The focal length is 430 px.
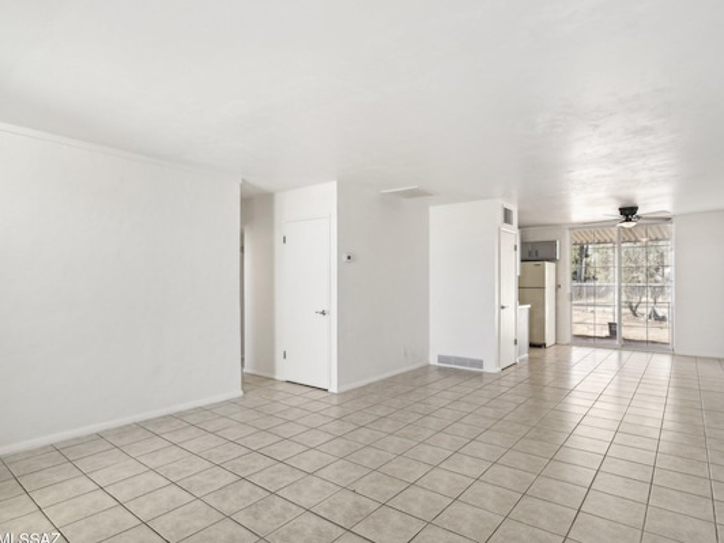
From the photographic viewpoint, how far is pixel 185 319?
4.46 m

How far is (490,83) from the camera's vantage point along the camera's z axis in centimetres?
247

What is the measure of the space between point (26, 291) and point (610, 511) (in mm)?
4410

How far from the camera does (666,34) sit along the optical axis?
1.92m

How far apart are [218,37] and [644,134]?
123 inches

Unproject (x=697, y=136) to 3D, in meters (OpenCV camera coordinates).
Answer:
(2.68, -1.07, 3.31)

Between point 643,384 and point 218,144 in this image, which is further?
point 643,384

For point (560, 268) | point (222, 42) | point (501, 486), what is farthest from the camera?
point (560, 268)

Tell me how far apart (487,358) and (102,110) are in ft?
17.7

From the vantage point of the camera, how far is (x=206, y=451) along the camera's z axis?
3.42m

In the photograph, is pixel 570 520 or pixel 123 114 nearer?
pixel 570 520

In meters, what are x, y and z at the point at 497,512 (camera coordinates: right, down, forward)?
(0.80, 1.41, 2.46)

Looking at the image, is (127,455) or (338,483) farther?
(127,455)

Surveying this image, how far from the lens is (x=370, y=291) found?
563 cm

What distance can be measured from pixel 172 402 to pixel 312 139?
9.68 ft

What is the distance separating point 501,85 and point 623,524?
8.50 feet

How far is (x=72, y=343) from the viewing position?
145 inches

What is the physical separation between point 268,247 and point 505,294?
3.59m

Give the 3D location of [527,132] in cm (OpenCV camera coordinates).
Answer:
(129, -108, 328)

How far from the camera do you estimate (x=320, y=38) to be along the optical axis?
6.74 ft

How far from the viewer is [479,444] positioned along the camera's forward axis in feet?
11.4

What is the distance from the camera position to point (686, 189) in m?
5.30

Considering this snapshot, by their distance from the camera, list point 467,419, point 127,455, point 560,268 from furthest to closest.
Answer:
point 560,268, point 467,419, point 127,455
